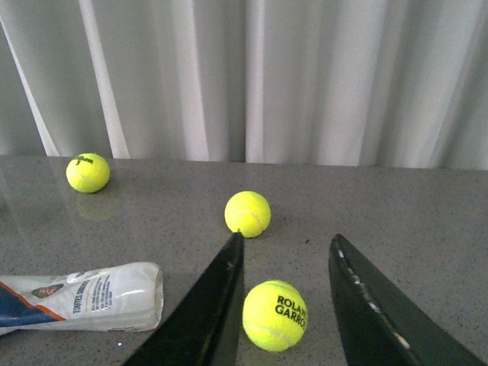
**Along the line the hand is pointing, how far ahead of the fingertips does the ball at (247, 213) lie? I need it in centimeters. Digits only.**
30.6

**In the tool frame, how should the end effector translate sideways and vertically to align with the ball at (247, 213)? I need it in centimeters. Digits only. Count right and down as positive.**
[-1.6, 22.8]

